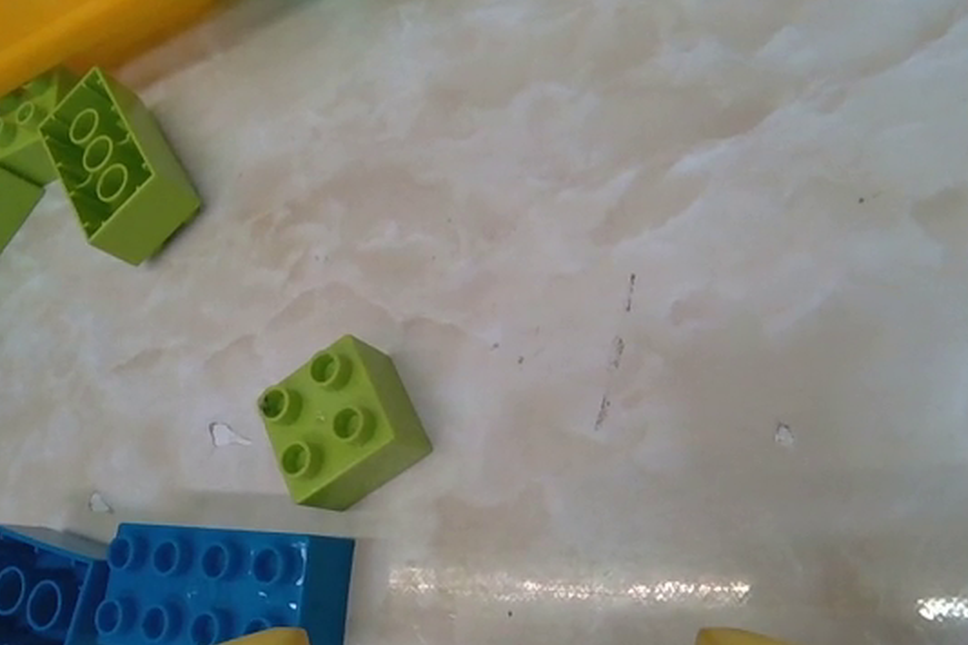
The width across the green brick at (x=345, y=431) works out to 4 cm.
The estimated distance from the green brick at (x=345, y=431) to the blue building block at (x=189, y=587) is 6 cm.
